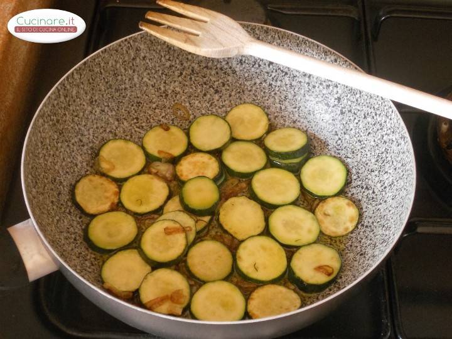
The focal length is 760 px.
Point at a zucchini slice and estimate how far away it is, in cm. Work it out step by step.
Pixel: (218, 302)
Opposite edges: (191, 302), (245, 302)
Size in pixels = 245 - 191 = 54 px
True size ≈ 3.7 cm
Distance from the camera = focal length * true size / size in pixels = 760 * 3.7 / 54 = 52.1 cm
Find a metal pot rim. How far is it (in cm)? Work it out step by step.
Pixel: (184, 319)
Opposite edges: (24, 184), (400, 235)
Size in pixels = sqrt((400 - 24)^2 + (235 - 184)^2) = 379 px
True size ≈ 24.4 cm
Distance from the camera = focal length * true size / size in pixels = 760 * 24.4 / 379 = 48.9 cm
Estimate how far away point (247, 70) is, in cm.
63.7
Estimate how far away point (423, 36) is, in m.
0.712
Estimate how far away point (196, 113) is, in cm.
65.5
